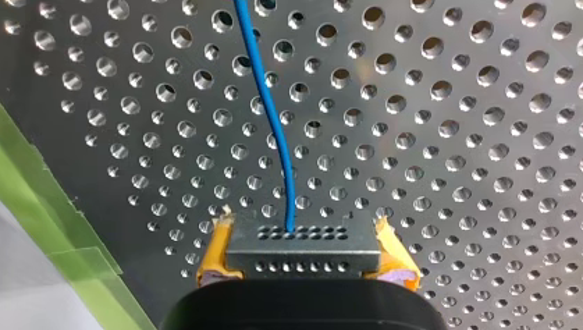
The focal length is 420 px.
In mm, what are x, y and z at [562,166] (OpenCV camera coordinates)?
(133, 1, 205)

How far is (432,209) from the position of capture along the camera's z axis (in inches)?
8.84

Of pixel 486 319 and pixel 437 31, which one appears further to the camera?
pixel 486 319

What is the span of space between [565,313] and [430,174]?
0.142 m

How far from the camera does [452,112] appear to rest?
0.194 metres

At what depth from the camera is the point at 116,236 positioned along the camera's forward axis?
0.829 feet

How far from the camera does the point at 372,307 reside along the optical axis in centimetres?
7.6

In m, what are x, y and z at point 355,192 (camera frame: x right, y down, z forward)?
(0.034, 0.015, 0.222)

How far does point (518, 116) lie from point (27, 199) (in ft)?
0.868

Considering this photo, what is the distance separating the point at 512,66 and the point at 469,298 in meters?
0.148

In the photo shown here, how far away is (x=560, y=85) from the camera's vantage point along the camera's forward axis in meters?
0.184

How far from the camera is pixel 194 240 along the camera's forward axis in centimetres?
25.0

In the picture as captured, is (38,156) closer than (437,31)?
No

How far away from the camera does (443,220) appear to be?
0.228 m

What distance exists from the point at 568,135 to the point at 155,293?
25.5cm

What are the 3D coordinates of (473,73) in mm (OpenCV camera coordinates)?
(79, -40, 184)

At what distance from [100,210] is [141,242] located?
0.099ft

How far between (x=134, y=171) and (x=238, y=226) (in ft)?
0.408

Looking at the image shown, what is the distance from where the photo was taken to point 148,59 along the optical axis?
194mm

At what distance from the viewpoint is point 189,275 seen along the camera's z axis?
267 millimetres

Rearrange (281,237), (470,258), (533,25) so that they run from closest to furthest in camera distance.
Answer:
1. (281,237)
2. (533,25)
3. (470,258)

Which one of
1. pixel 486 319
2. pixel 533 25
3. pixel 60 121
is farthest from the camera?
pixel 486 319

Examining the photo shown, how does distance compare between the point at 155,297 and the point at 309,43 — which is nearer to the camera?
the point at 309,43
